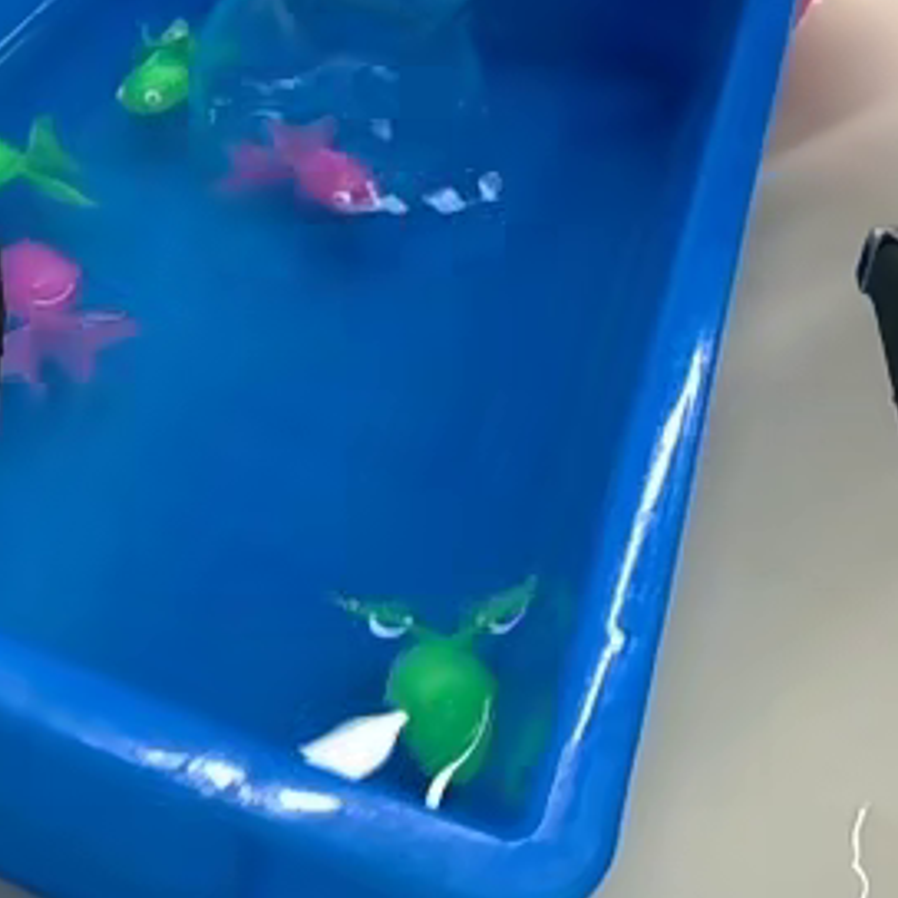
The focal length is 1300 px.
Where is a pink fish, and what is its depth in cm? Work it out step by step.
Pixel: (298, 156)
Edge pixels: (233, 145), (373, 173)
Span in the image = √((373 − 233)² + (173 − 145)²) = 143 px
True span ≈ 3.4 cm
Depth = focal length × true span / span in the image = 1300 × 3.4 / 143 = 30.9 cm
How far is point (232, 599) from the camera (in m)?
0.219
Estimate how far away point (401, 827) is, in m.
0.136
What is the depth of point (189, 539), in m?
0.226
